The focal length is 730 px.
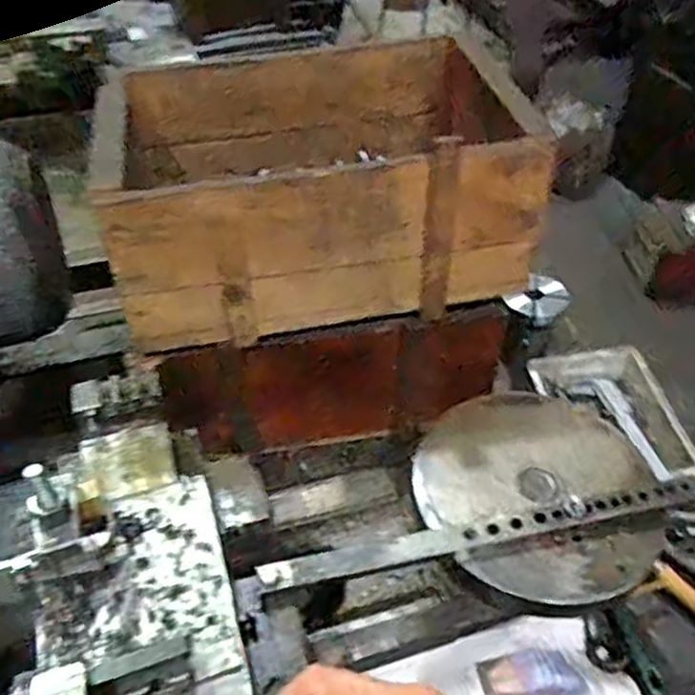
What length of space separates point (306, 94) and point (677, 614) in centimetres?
60.2

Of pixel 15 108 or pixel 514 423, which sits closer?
pixel 514 423

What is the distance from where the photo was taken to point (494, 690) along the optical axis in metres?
0.564

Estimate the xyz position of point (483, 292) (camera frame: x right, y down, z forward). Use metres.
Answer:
(0.124, -0.050, 0.663)

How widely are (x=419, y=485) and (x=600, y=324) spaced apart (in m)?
2.025

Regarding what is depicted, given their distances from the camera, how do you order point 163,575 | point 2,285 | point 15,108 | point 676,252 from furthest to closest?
point 676,252, point 15,108, point 2,285, point 163,575

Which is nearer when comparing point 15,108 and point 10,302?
point 10,302

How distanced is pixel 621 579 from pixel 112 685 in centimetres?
33.6

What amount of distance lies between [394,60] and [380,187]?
244 millimetres

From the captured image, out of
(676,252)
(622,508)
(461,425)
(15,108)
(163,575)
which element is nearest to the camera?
(163,575)

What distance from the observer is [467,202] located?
0.580 meters

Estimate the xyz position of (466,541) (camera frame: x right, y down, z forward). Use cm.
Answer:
(8.4, 13.8, 51.5)

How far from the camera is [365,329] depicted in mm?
668

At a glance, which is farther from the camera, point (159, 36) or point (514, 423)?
point (159, 36)

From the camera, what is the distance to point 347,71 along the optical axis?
0.739m

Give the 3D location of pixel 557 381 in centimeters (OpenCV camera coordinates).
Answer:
(23.3, 3.8, 80.8)

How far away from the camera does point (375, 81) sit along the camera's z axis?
0.746 m

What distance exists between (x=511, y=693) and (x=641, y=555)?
0.504 feet

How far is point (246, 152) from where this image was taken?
75.5 cm

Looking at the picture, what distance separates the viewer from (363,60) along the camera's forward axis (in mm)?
735

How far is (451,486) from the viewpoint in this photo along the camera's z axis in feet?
1.837

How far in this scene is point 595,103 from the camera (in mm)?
2590

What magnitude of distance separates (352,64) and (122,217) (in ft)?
1.086
